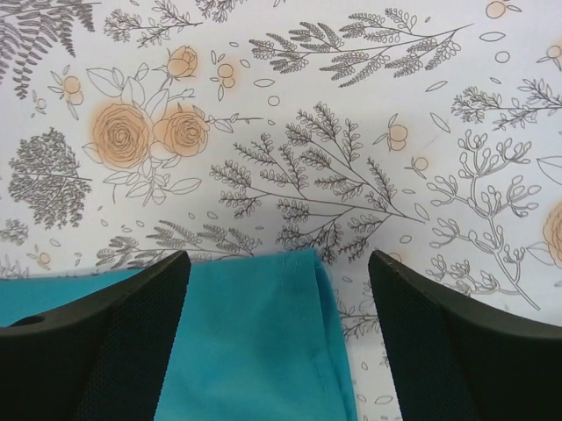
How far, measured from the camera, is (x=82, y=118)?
8.21 inches

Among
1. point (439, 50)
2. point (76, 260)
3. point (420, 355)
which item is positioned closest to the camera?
point (420, 355)

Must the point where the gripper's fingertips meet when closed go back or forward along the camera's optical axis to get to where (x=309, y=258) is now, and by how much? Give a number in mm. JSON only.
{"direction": "forward", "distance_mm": 46}

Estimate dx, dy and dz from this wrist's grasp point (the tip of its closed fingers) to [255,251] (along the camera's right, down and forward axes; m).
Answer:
(-0.014, 0.003, 0.054)

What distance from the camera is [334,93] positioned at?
18.4 cm

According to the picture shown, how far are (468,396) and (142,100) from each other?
0.675 feet

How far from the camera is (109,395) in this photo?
0.271 ft

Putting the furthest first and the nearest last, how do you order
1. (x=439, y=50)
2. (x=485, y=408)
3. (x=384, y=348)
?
(x=384, y=348)
(x=439, y=50)
(x=485, y=408)

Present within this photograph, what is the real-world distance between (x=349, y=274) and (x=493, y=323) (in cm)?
12.4

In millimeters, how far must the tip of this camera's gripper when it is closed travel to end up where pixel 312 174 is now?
62

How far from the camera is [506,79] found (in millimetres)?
170

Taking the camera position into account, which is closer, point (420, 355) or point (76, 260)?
point (420, 355)

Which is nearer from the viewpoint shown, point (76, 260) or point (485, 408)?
point (485, 408)

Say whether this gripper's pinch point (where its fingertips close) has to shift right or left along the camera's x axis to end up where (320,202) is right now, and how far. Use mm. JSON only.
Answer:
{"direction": "right", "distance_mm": 24}

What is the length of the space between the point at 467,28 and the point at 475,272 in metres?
0.126

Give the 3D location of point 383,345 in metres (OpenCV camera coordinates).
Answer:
(0.059, 0.076, 0.200)

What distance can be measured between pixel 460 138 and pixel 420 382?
131mm

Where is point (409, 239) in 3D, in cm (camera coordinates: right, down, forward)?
(7.0, 1.3, 18.9)

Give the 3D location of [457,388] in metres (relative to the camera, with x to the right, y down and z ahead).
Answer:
(0.039, 0.039, 0.076)

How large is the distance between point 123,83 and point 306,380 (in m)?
0.208

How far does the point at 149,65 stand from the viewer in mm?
197

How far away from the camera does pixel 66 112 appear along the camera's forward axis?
0.210 m

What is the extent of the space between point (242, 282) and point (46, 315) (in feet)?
0.426

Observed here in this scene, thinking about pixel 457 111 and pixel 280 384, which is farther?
pixel 280 384

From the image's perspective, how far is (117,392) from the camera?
0.087 meters

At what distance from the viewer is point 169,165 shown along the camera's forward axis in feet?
0.670

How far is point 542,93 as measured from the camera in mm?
169
